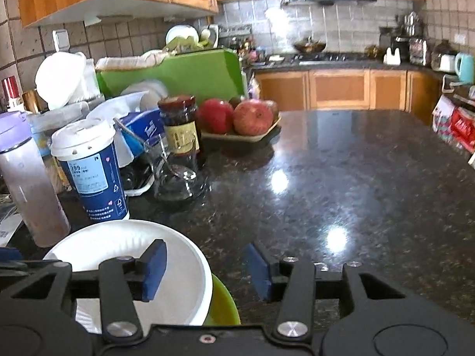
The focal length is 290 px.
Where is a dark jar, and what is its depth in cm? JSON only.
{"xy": [179, 112], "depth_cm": 46.9}
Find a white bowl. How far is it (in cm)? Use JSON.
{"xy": [190, 284], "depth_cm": 19.3}
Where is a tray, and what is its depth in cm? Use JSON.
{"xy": [218, 136], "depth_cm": 61.8}
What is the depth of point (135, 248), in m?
0.23
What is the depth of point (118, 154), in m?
0.44
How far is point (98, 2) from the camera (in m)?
0.76
